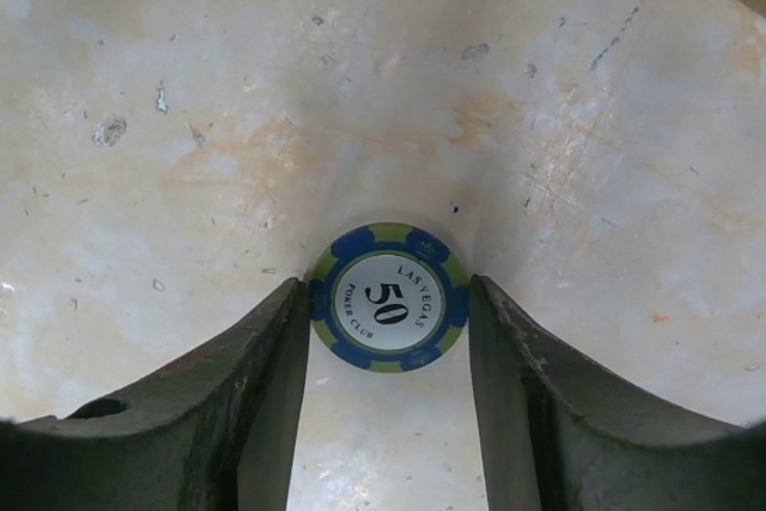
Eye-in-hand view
<question>Do you know how far the fingertips are from the blue poker chip?</question>
<answer>~0.4cm.</answer>
